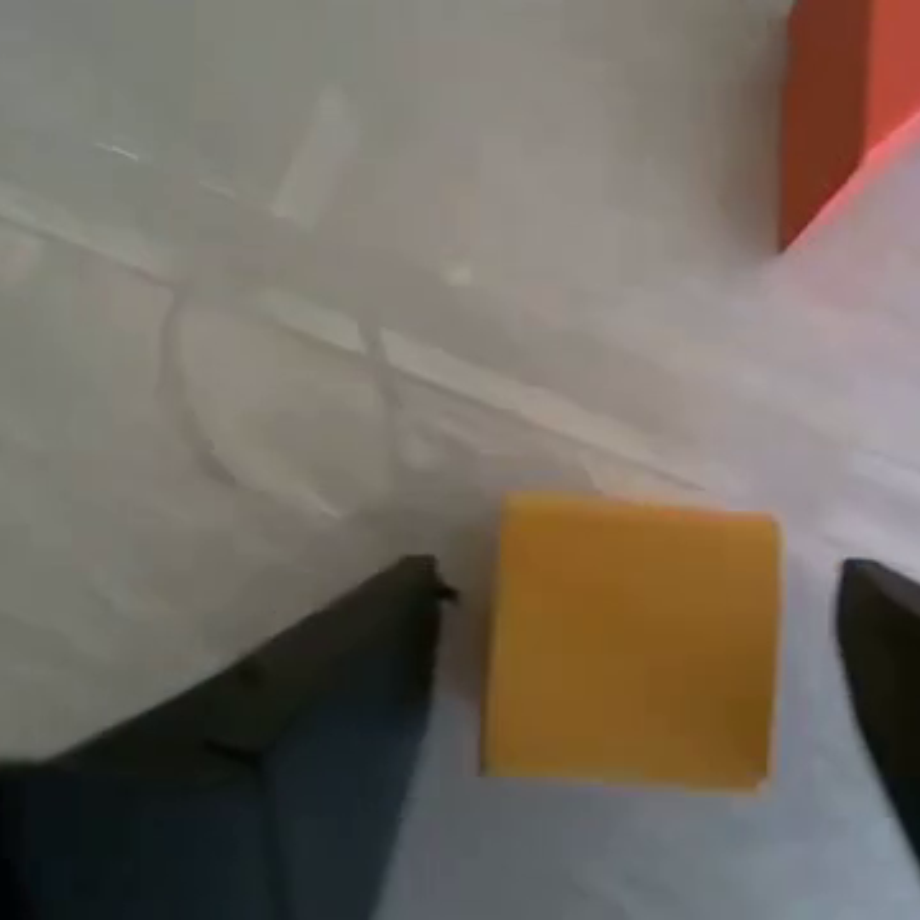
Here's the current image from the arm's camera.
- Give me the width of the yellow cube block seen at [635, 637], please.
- 3.1cm
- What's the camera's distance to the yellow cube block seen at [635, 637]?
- 8.8cm
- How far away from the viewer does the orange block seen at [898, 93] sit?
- 9.7cm
